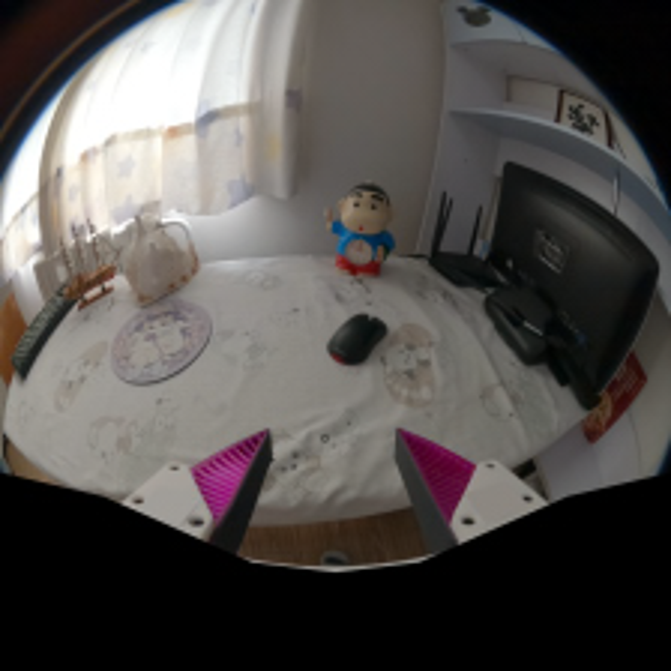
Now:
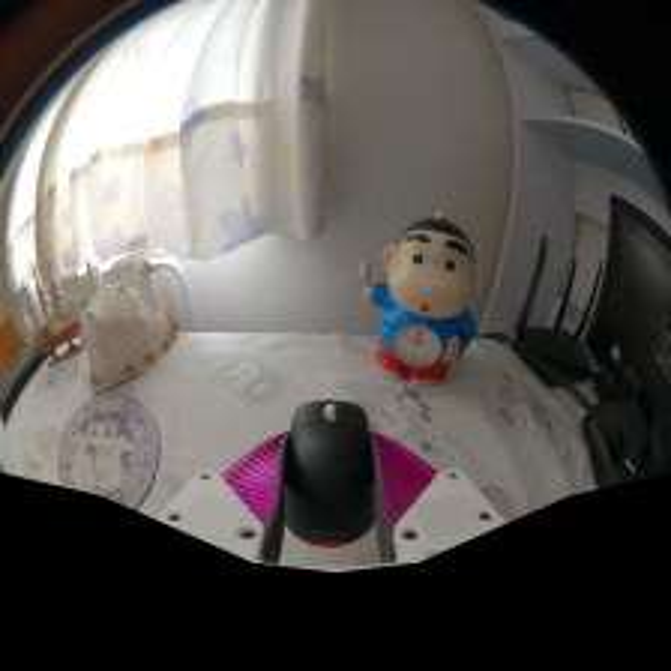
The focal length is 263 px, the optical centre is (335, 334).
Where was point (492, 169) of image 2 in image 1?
[419, 146]
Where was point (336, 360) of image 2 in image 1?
[312, 268]
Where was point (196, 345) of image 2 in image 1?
[216, 268]
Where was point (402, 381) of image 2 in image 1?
[353, 275]
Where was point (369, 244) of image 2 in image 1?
[327, 200]
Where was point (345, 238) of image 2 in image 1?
[310, 197]
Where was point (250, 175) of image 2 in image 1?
[245, 155]
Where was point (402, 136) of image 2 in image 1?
[352, 126]
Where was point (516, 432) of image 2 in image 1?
[428, 302]
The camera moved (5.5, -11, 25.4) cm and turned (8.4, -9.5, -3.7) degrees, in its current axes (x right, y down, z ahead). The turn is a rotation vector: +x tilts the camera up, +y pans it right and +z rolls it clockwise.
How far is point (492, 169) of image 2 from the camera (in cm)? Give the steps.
Match in image 1: (419, 146)
Lens distortion: too large to triangulate
Depth ≈ 44.8 cm
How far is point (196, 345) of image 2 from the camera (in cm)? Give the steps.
Match in image 1: (216, 268)
Lens distortion: too large to triangulate
Depth ≈ 41.3 cm
